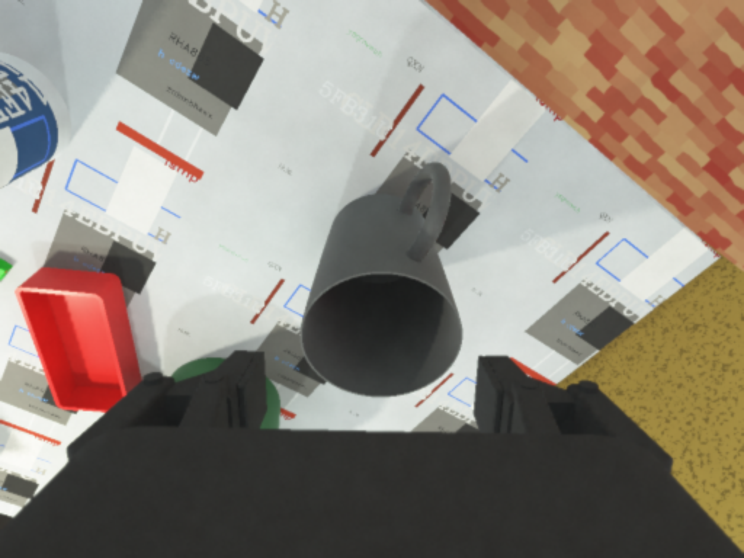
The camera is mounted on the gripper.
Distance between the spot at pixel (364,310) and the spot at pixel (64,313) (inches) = 9.9
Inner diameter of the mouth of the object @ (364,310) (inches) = 3.4
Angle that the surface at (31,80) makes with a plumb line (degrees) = 0
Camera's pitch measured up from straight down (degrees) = 33
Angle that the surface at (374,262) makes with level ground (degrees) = 88
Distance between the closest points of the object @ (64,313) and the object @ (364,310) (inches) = 6.7
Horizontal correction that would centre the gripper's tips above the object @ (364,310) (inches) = 2.4
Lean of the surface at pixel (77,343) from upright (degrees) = 90
